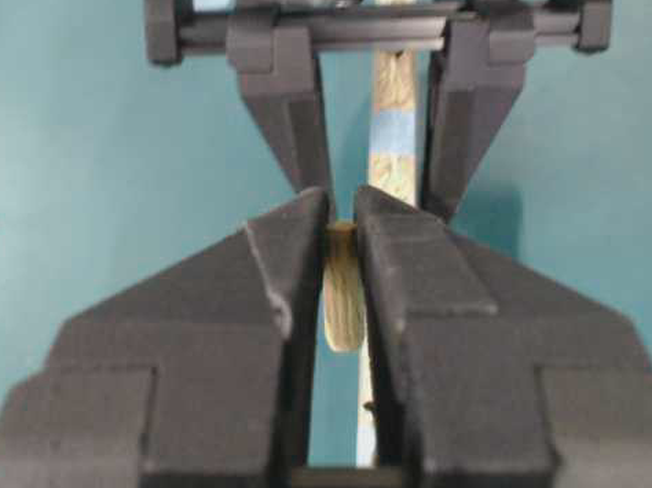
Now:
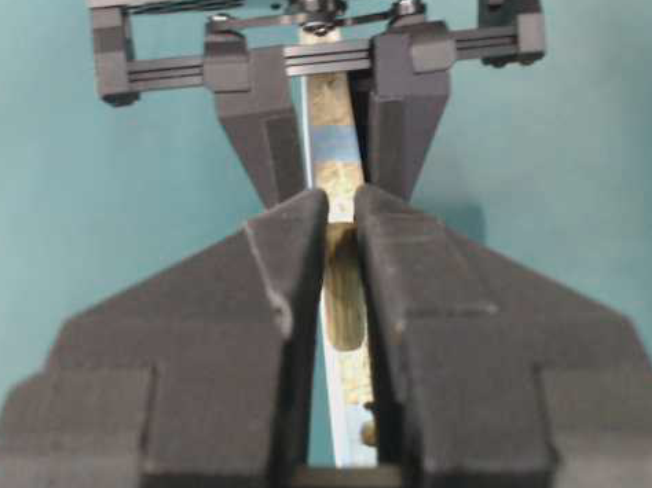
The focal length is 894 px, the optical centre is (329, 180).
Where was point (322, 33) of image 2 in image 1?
moved
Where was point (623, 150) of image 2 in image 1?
out of view
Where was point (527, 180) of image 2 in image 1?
[594, 171]
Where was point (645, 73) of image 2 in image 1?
out of view
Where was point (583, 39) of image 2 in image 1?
out of view
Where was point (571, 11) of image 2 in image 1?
out of view
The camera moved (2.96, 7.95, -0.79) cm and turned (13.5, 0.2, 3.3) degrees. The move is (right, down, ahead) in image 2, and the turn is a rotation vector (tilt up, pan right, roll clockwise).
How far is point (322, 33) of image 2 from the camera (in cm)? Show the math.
Match in image 1: it moved, so can't triangulate
Depth ≈ 29.7 cm
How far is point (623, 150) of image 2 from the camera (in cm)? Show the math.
Match in image 1: out of view, so can't triangulate
Depth ≈ 38.7 cm
